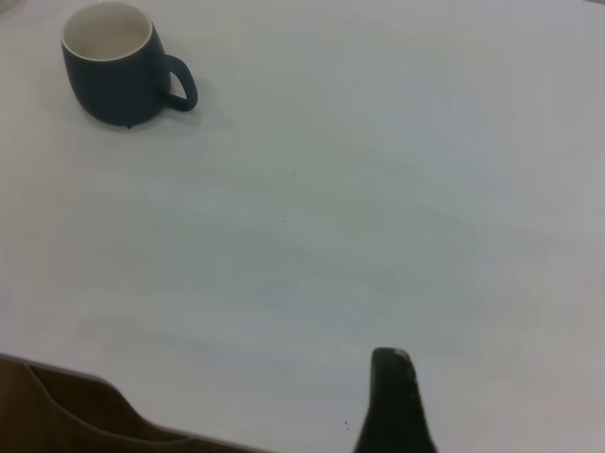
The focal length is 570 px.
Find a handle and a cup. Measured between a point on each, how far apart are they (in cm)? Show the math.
Handle: at (171, 63), depth ≈ 52.8 cm
Cup: at (118, 65), depth ≈ 50.1 cm
Offset in the image plane ≈ 4.1 cm
Depth offset = 52.8 - 50.1 = 2.7 cm
Total distance = √(offset in the image plane² + depth offset²) = √(4.1² + 2.7²) = 4.9 cm
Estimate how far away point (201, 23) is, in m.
0.655
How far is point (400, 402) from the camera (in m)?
0.101
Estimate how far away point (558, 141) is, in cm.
58.4
